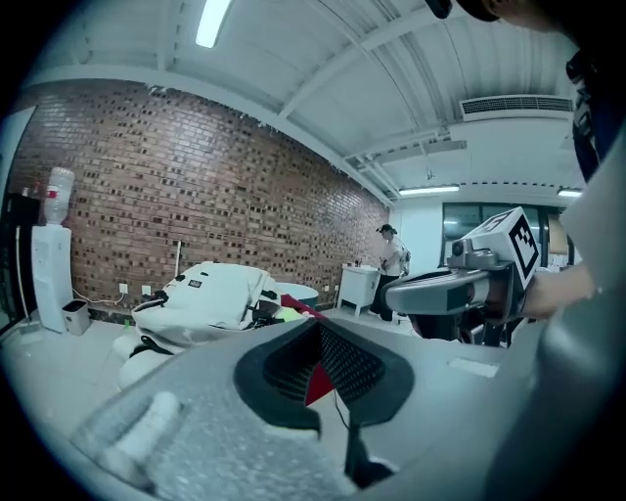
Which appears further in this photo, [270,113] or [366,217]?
[366,217]

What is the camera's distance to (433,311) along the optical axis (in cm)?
10.0

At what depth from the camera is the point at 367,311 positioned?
7.875 feet

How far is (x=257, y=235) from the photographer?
1.621m

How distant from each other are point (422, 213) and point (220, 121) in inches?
166.92

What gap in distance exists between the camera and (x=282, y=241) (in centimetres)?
182.5

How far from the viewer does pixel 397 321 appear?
6.694 ft

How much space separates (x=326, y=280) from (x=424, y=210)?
118.39 inches

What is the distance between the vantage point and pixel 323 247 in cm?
228.8

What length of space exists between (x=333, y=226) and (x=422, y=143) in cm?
186.4

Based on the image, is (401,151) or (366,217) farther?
(366,217)

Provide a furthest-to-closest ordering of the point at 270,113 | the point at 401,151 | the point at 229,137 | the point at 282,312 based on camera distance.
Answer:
the point at 401,151 → the point at 270,113 → the point at 229,137 → the point at 282,312

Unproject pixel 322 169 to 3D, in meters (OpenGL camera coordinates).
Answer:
(0.093, 1.195, -2.172)

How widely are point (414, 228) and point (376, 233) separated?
40.96 inches

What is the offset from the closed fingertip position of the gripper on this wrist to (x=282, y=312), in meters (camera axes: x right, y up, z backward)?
(-0.123, -0.172, -0.356)

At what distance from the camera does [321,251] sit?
2261 mm

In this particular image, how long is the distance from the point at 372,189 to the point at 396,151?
989 millimetres

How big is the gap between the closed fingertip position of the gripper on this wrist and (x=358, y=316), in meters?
2.461

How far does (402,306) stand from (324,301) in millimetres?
2452

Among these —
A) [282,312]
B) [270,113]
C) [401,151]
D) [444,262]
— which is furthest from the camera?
[444,262]

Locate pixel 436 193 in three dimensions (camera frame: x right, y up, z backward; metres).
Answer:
(2.841, 1.242, -2.821)

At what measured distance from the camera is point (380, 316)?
2.206m

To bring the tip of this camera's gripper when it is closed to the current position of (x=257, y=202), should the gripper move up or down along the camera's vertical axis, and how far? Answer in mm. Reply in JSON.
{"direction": "up", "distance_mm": 553}

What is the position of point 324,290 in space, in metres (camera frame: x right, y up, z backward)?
(0.130, -0.730, -2.365)

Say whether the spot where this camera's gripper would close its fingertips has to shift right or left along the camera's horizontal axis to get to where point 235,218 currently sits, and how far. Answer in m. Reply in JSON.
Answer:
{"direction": "left", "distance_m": 0.867}

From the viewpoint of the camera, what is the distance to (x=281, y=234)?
1.813 m

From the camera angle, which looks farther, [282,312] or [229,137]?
[229,137]
